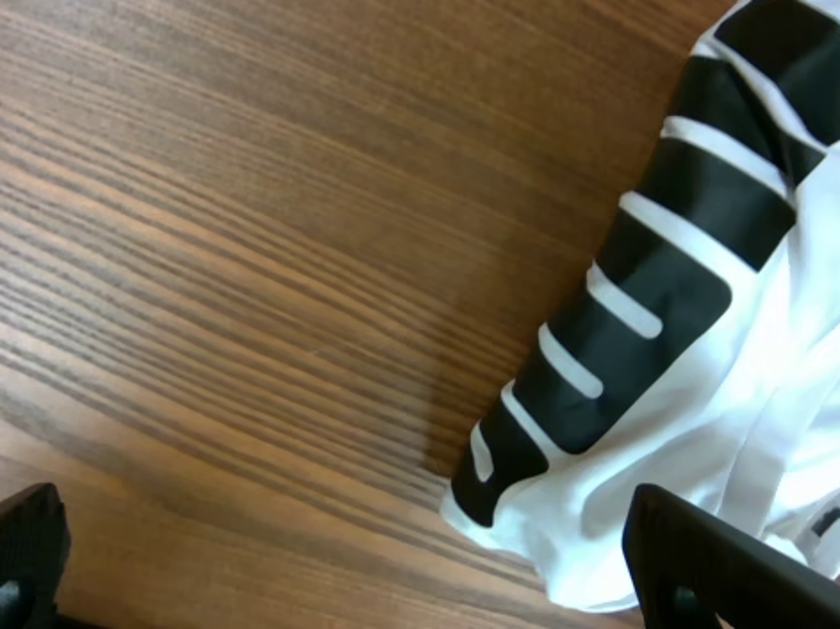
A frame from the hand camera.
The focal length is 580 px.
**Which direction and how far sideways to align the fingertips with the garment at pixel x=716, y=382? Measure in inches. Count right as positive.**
+4.8

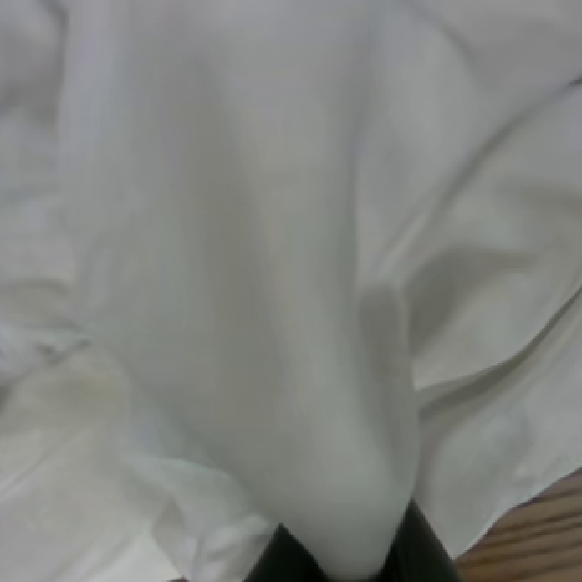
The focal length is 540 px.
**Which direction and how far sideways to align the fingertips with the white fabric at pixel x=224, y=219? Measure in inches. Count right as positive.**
-1.5

